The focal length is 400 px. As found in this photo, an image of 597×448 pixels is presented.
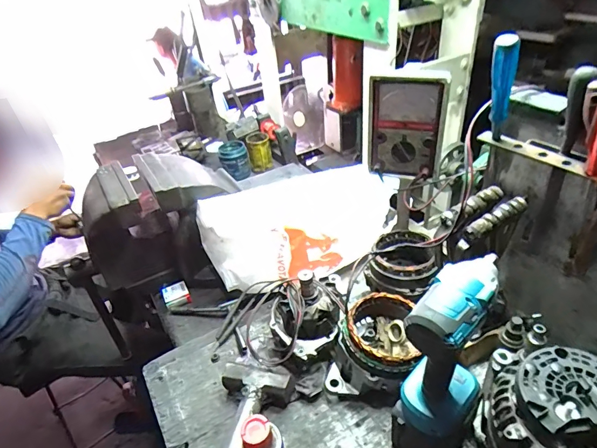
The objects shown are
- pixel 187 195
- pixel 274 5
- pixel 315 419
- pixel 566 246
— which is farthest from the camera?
pixel 274 5

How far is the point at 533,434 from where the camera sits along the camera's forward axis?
1.366 feet

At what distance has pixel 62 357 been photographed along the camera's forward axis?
1.062 metres

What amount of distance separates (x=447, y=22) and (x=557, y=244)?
835 millimetres

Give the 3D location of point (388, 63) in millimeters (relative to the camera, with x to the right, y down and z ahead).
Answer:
(223, -396, 991)

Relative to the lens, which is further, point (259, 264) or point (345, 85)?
point (345, 85)

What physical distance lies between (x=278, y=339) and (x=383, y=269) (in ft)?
0.733

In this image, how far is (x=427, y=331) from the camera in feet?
1.282

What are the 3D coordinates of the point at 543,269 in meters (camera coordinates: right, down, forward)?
(0.361, 0.066, 0.590)

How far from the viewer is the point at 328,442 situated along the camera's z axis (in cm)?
58.4

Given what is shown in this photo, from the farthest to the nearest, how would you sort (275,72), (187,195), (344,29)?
(275,72) > (344,29) > (187,195)

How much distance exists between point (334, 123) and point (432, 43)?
64.4 cm

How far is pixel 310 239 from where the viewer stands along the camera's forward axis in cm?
75.8

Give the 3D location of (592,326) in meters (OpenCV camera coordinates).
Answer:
(0.414, 0.145, 0.564)

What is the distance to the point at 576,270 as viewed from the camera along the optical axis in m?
0.541

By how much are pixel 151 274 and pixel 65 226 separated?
495 mm

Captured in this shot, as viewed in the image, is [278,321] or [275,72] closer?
[278,321]

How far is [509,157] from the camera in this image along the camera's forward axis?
0.562 m

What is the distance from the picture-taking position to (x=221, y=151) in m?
1.313

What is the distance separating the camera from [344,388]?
62.8 cm

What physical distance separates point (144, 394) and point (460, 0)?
1.613 m

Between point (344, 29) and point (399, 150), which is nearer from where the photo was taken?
point (399, 150)

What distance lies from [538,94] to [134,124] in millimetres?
1515
